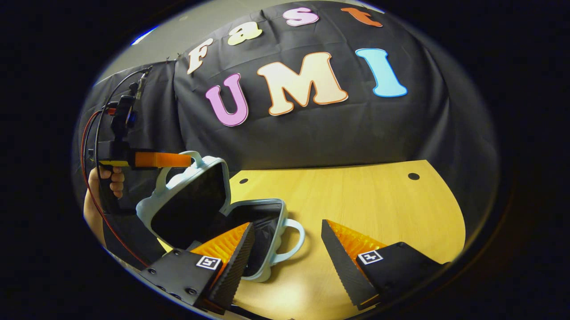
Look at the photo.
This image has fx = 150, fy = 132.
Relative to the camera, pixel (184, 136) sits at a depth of 0.920 meters.
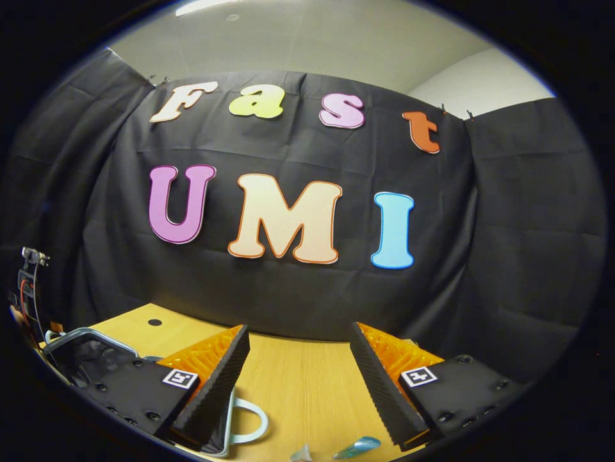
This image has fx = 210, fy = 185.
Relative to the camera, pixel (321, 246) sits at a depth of 0.702 meters.
